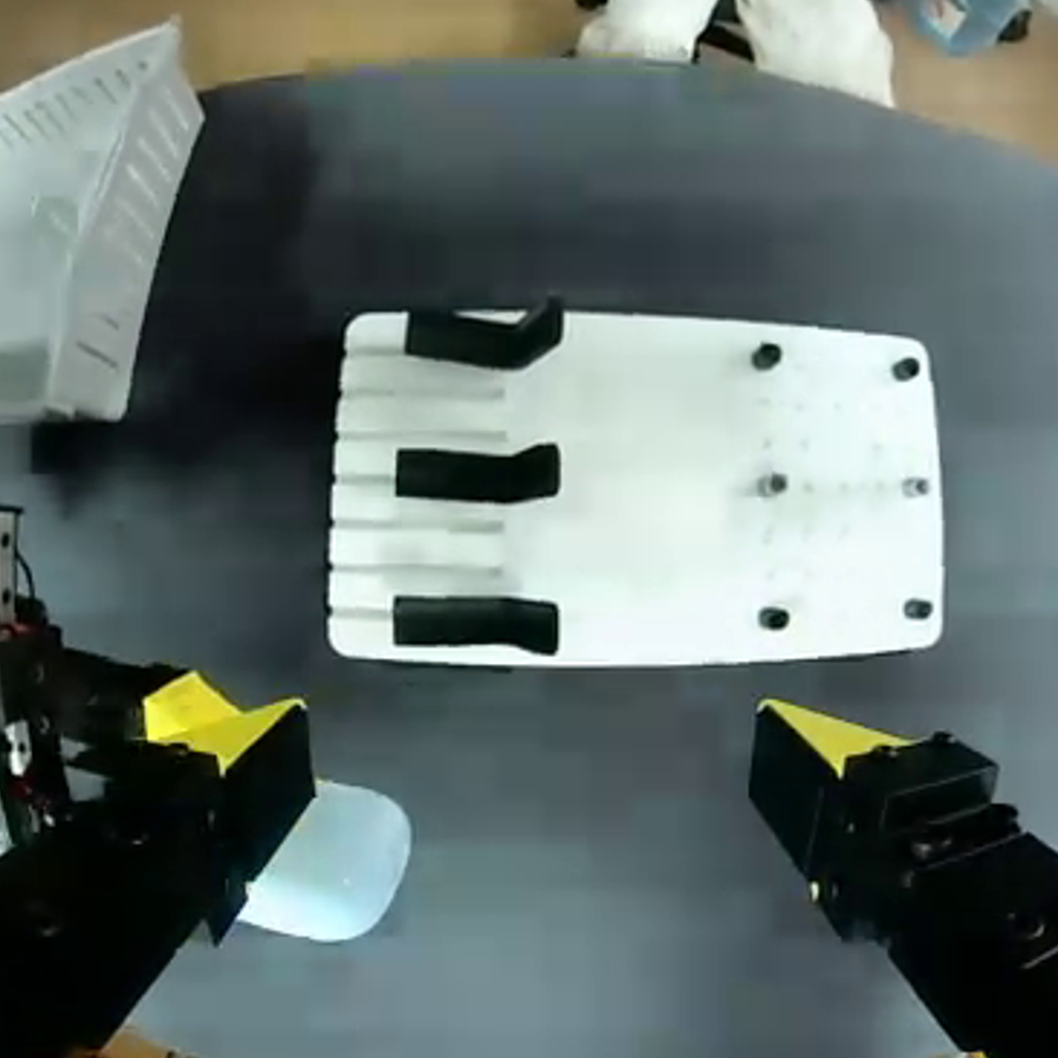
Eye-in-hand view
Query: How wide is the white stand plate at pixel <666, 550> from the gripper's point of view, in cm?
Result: 16.0cm
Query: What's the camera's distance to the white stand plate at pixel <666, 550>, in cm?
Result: 26.7cm
